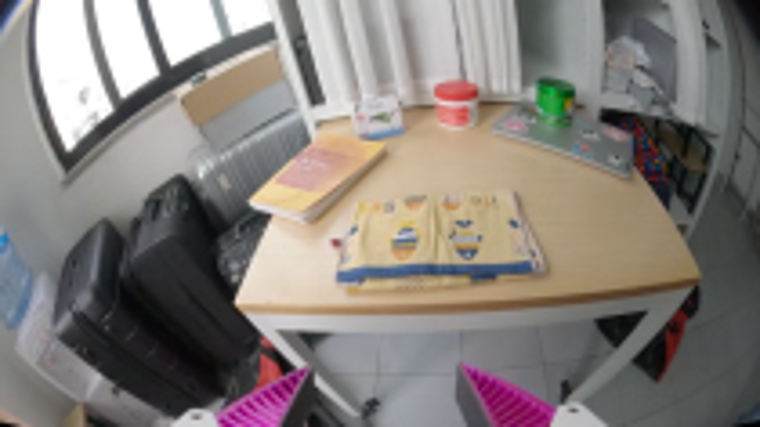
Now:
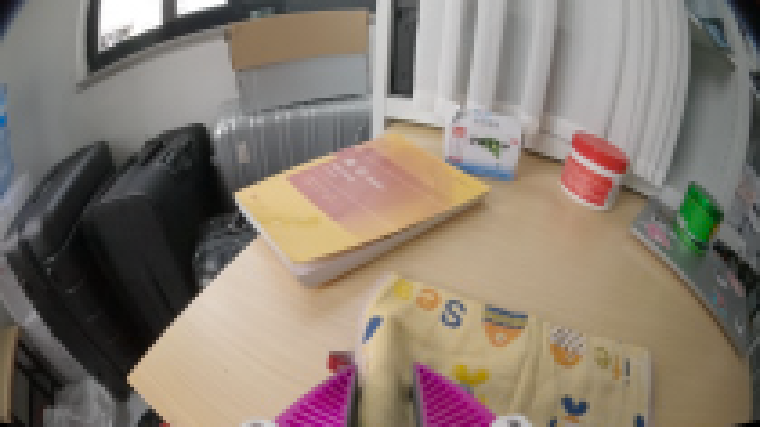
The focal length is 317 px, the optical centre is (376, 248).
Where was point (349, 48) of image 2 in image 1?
[271, 79]
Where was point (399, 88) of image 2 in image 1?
[317, 100]
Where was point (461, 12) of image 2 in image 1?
[337, 41]
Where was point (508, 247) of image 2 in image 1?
[404, 170]
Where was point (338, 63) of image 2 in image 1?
[267, 93]
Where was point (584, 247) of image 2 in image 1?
[455, 154]
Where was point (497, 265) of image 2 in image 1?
[399, 181]
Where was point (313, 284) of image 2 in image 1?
[310, 221]
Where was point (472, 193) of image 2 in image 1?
[375, 150]
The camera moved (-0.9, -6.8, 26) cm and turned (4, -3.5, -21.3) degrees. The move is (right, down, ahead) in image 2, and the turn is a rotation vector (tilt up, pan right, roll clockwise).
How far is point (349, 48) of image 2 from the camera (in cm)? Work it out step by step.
In image 1: (271, 79)
Lens distortion: too large to triangulate
Depth ≈ 65.4 cm
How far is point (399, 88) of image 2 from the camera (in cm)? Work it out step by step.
In image 1: (317, 100)
Lens distortion: too large to triangulate
Depth ≈ 52.9 cm
